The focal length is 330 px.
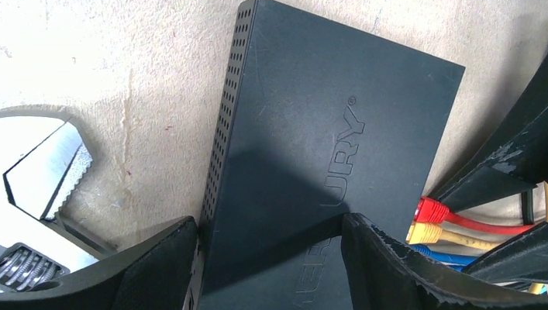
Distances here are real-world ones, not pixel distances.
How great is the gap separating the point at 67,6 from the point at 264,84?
0.229ft

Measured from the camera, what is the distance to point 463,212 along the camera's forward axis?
0.694ft

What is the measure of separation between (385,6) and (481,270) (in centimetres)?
13.4

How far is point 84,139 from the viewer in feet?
0.419

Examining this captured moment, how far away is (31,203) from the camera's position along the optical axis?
11.5 centimetres

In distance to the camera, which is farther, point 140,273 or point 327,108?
point 327,108

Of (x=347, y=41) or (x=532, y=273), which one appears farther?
(x=532, y=273)

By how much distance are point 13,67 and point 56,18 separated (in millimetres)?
22

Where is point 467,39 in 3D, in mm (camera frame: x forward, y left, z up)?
(172, -103, 62)

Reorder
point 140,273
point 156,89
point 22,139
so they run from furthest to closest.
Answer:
point 156,89, point 22,139, point 140,273

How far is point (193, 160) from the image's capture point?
14.3 centimetres

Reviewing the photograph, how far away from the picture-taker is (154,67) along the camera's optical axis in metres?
0.128

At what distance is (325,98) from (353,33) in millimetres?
26

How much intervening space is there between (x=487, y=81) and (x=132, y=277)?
0.665 feet

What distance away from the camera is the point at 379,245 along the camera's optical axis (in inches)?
3.99

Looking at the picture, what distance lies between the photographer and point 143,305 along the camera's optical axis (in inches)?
3.40

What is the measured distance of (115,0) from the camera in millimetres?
118

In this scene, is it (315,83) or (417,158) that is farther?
(417,158)

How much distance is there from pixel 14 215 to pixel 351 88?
0.127 meters

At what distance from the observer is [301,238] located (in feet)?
0.467

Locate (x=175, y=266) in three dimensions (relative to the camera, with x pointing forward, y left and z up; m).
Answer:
(0.112, 0.033, -0.037)

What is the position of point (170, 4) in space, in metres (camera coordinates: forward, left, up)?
(0.124, 0.037, 0.055)

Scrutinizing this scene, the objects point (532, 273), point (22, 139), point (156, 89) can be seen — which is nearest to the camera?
point (22, 139)
